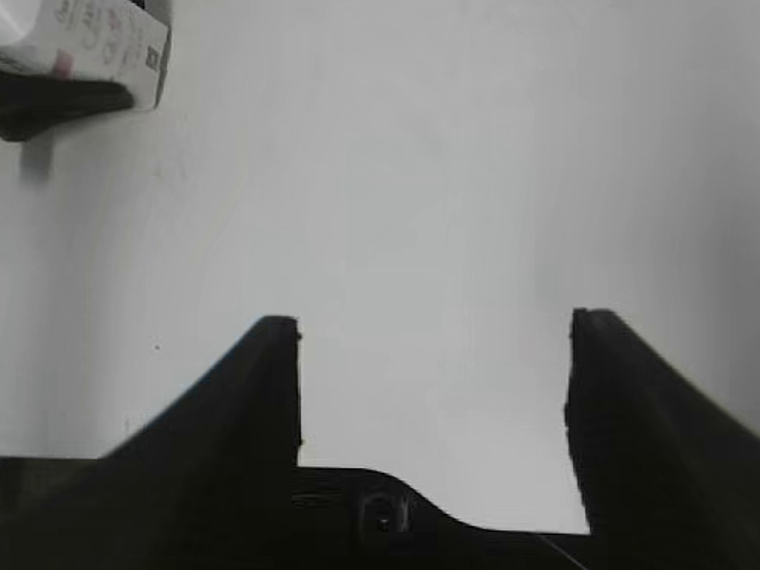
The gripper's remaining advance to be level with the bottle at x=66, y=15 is 10.4 in.
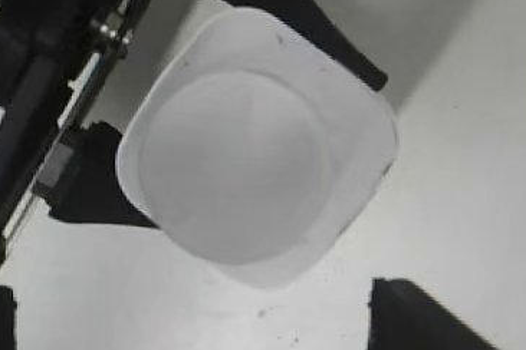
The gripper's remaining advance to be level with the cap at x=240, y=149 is 1.4 in.
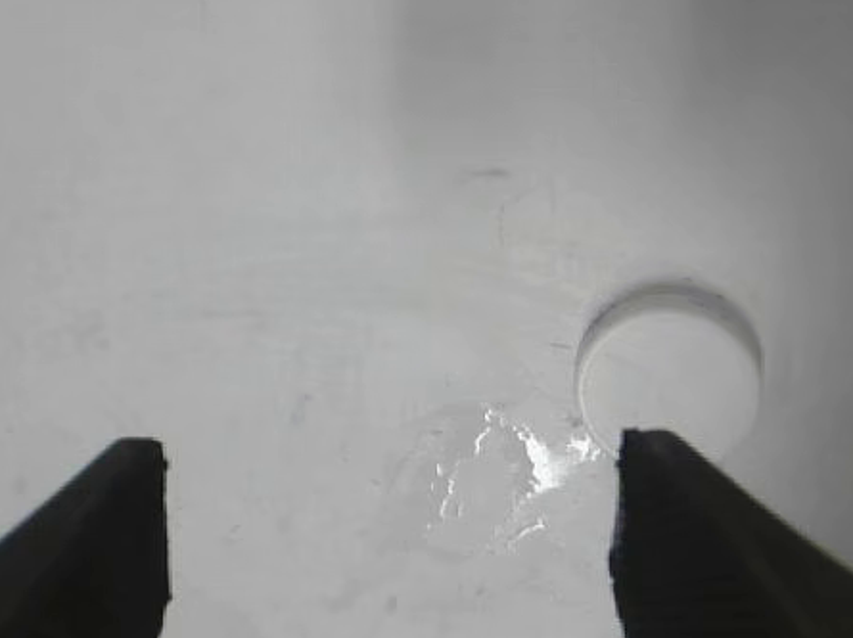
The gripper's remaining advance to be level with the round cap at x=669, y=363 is 3.3 in.
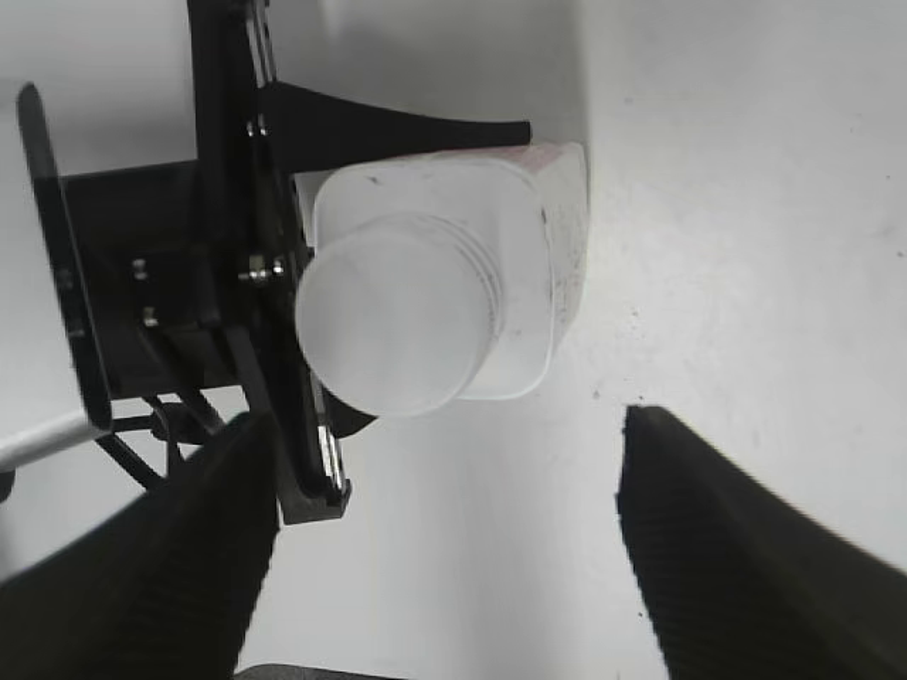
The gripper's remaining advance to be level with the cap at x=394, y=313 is 1.2 in.
